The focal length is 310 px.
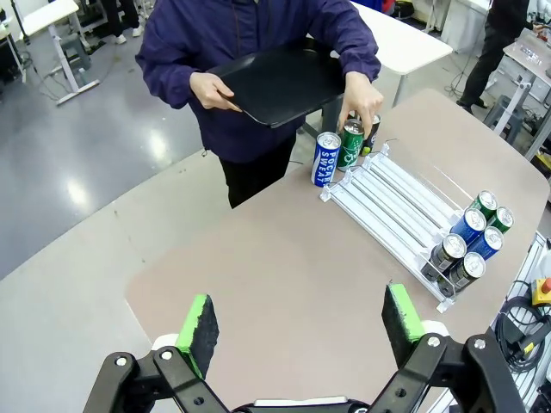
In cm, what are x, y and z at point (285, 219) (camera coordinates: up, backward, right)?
(-2.2, -68.3, 2.3)

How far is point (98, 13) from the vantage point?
328.4 centimetres

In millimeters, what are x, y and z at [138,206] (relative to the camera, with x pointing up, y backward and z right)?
(23, -1742, -813)

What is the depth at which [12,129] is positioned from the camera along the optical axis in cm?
220.5

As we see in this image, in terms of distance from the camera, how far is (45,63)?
285.4 centimetres

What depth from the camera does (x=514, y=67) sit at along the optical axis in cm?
300.9

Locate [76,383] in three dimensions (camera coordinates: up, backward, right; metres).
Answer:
(-0.866, -1.157, -0.990)

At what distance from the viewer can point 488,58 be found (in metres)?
1.738

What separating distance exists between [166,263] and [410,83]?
2727mm

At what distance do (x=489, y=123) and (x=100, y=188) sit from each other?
2850 millimetres

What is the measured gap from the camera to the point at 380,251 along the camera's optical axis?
64.2cm

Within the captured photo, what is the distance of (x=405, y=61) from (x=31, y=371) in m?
2.393

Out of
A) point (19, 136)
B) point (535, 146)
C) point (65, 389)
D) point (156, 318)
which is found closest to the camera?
point (156, 318)

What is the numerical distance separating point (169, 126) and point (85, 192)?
2.502 feet

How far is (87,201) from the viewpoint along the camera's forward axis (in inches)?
68.88

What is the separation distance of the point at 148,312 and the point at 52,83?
133.14 inches

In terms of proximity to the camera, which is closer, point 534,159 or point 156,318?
point 156,318

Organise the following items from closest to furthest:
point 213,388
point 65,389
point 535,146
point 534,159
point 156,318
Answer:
1. point 213,388
2. point 156,318
3. point 65,389
4. point 535,146
5. point 534,159

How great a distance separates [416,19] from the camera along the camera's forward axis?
139.22 inches

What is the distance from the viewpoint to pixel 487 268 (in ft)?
2.020

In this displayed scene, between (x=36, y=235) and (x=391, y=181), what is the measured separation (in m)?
2.039

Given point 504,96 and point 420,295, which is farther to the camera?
point 504,96

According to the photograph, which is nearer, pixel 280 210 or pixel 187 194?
pixel 280 210
